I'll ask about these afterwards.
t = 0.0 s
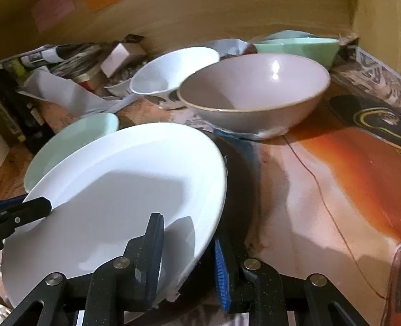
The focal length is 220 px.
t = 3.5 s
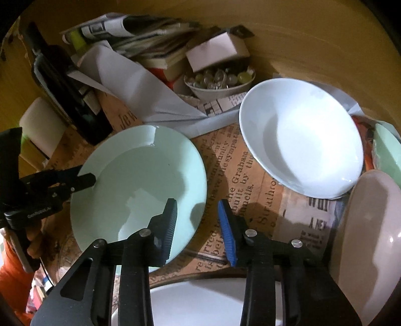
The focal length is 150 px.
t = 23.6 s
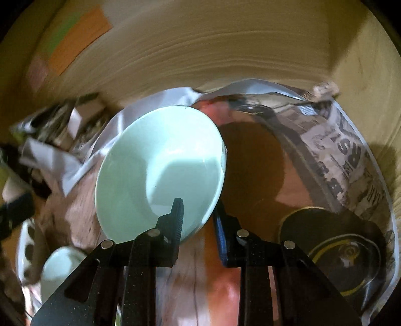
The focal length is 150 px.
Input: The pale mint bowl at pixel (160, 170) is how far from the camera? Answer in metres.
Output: 0.179 m
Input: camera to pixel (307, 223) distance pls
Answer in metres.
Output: 0.102 m
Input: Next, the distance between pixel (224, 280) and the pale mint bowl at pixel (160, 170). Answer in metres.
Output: 0.135 m
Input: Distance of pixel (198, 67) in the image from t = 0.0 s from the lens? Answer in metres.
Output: 0.351 m
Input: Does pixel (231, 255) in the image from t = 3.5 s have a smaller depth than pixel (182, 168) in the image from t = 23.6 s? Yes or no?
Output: yes
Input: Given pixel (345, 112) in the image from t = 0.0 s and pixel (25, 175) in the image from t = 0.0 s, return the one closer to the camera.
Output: pixel (345, 112) in the image from t = 0.0 s
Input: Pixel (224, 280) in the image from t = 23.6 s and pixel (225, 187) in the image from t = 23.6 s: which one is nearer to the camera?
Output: pixel (224, 280) in the image from t = 23.6 s
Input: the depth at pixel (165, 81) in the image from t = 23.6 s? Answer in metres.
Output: 0.231 m
